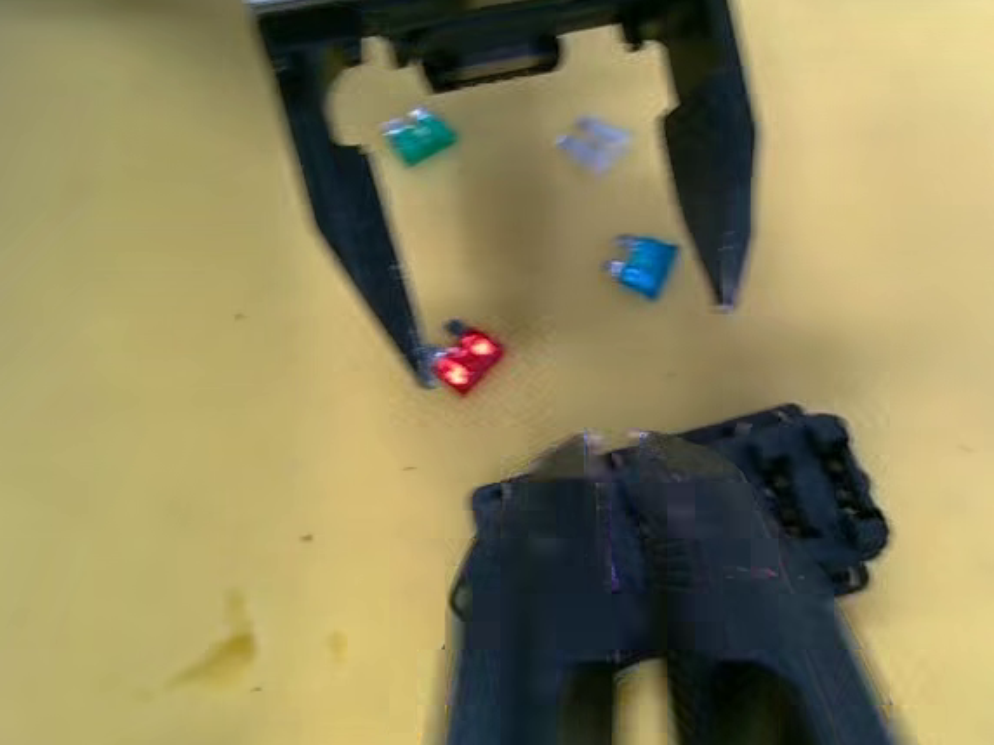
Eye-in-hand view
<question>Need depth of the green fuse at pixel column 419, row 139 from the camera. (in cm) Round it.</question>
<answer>About 21 cm.</answer>
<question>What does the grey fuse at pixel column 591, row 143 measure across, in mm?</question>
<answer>Around 20 mm across.</answer>
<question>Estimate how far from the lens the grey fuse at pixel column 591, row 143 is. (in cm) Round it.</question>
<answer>Around 22 cm.</answer>
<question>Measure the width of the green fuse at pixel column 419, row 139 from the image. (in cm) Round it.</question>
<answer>2 cm, roughly.</answer>
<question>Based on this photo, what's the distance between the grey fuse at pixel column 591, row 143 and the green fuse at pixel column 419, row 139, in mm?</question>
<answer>approx 56 mm</answer>
